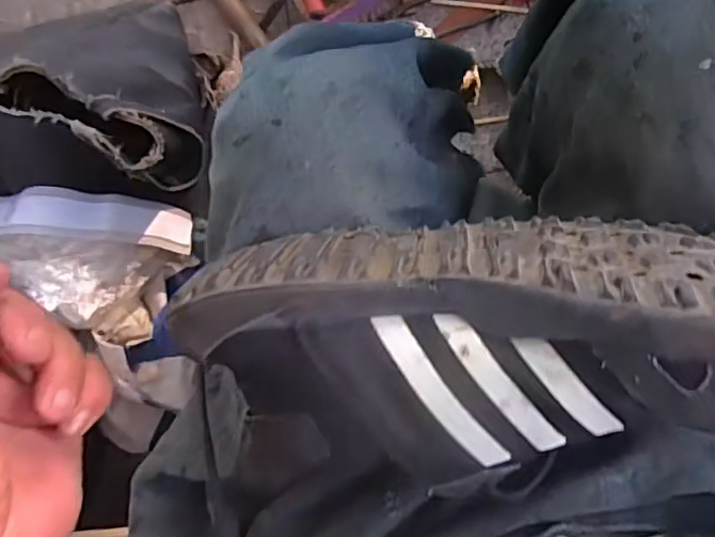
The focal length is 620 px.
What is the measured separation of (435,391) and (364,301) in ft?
0.140

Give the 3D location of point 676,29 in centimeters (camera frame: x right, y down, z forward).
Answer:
(14.1, -10.6, 25.0)

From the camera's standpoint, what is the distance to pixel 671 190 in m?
0.261

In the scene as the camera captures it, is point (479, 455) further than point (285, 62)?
No

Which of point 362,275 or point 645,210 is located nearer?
point 362,275

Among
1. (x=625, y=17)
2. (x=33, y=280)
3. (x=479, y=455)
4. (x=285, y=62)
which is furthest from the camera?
(x=33, y=280)

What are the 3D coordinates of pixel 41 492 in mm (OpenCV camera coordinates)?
(-119, 84, 268)

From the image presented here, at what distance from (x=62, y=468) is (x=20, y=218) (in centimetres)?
45.8

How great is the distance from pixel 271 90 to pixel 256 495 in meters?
0.200

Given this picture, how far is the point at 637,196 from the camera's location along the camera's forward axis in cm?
27.0

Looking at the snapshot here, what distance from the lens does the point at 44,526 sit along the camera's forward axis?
0.263m

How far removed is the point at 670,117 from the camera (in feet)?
0.830

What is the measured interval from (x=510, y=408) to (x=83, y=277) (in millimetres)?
506

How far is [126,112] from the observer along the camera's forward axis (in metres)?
0.563

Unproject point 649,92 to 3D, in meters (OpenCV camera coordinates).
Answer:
(0.131, -0.079, 0.257)

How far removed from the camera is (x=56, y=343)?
0.883 ft

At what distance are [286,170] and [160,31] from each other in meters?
0.531

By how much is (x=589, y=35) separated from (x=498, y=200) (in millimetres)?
112

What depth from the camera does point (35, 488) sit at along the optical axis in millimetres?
268

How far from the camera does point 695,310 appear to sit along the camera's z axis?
191mm

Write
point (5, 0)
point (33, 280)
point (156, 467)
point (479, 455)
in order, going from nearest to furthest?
point (479, 455)
point (156, 467)
point (33, 280)
point (5, 0)

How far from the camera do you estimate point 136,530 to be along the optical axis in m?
0.364

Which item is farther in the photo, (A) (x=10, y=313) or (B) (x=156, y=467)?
(B) (x=156, y=467)
